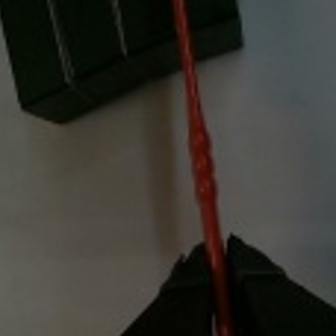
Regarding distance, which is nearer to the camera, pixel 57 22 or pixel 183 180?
pixel 57 22

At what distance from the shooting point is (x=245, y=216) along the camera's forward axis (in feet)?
0.637

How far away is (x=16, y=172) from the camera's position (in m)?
0.215

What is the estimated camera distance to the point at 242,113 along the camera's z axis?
0.195 metres

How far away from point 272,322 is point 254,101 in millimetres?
115

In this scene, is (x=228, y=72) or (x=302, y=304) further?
(x=228, y=72)

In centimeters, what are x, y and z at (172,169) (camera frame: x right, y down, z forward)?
(0.2, 0.1, 20.1)

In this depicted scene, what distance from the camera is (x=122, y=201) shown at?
0.205 m

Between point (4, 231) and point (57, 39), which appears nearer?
point (57, 39)

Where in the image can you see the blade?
[192,78]

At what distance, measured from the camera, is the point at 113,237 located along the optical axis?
20.6cm

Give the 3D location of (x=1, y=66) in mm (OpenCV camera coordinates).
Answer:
(-75, -34, 218)

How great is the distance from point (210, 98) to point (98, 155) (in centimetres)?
5.3

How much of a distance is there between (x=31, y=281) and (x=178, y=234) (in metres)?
0.070

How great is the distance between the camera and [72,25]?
0.171 m

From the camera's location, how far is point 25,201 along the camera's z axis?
0.214m

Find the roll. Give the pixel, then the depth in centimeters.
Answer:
(104,25), 16.8 centimeters

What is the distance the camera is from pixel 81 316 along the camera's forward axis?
0.682ft
